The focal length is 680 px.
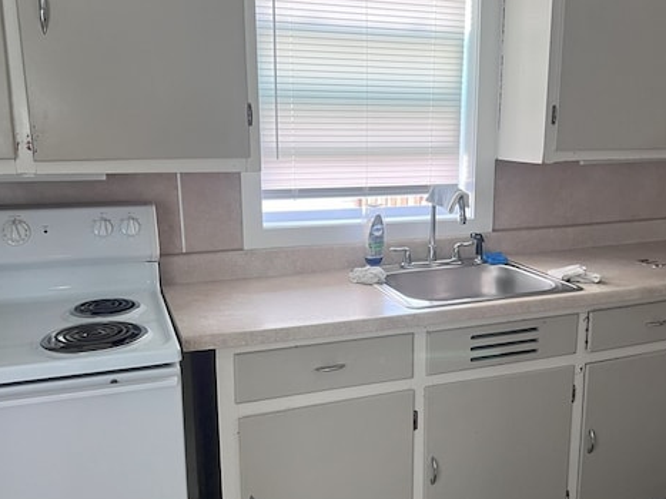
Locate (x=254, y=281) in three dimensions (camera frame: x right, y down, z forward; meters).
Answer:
(-0.25, 0.11, 2.23)

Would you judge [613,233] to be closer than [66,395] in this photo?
No

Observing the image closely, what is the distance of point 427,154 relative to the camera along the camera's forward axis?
2474 millimetres

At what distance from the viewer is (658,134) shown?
235 centimetres

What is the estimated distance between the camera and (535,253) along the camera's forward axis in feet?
8.61

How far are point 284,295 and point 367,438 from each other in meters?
0.49

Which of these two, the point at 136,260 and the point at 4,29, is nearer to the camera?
the point at 4,29

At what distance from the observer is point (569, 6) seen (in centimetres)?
215

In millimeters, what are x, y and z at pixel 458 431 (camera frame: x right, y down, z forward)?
(374, 542, 1975)

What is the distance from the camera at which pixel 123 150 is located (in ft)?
5.91

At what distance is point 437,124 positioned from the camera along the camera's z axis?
8.08 ft

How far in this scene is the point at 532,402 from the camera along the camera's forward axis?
2043mm

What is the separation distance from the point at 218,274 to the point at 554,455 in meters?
1.23

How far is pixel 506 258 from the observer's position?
2473 millimetres

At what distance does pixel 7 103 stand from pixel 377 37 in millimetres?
1187

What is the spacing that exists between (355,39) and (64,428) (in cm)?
151

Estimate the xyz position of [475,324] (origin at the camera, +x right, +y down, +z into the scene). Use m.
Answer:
(0.41, 0.22, 1.93)

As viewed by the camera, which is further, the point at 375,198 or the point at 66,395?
the point at 375,198

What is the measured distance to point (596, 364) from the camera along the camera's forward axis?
210 centimetres

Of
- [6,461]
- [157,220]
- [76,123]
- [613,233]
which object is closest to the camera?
[6,461]

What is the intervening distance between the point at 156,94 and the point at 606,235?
74.3 inches

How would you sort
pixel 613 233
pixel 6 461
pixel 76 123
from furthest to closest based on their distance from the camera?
1. pixel 613 233
2. pixel 76 123
3. pixel 6 461

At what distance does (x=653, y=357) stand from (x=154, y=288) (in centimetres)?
162
